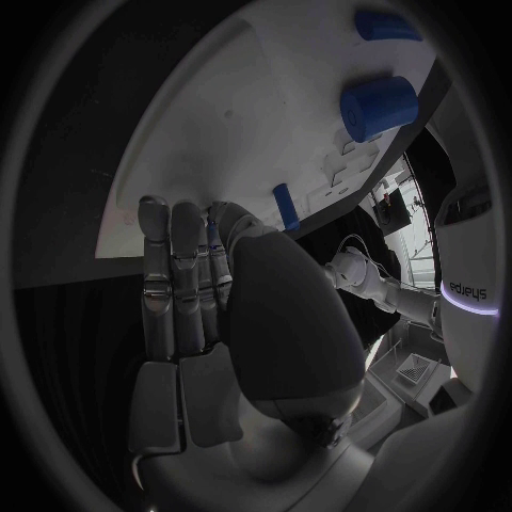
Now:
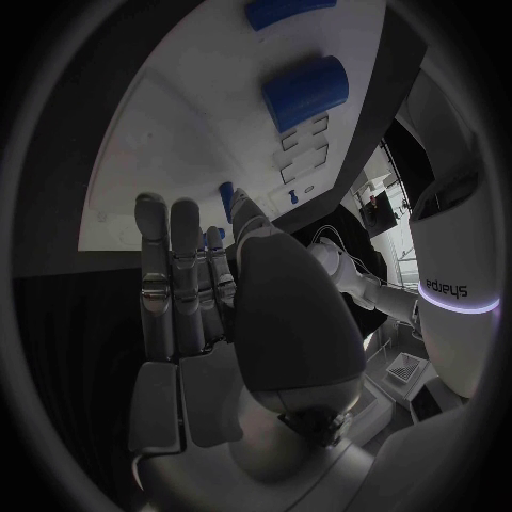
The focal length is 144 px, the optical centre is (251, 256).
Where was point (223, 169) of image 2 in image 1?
[284, 168]
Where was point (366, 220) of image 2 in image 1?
[380, 218]
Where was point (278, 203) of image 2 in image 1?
[313, 203]
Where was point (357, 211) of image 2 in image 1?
[371, 209]
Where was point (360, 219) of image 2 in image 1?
[373, 217]
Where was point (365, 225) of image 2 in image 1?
[379, 223]
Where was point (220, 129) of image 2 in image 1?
[292, 123]
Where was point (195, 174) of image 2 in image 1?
[256, 171]
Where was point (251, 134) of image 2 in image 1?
[316, 134]
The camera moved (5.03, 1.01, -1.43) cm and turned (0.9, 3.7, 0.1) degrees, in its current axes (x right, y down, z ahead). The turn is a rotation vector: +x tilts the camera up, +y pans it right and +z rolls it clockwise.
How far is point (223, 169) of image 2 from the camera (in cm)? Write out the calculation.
Same point in image 1: (284, 168)
Lens distortion: too large to triangulate
Estimated depth ≈ 13.6 cm
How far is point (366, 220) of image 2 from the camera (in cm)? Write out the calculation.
Same point in image 1: (380, 218)
Lens distortion: too large to triangulate
Estimated depth ≈ 145.7 cm
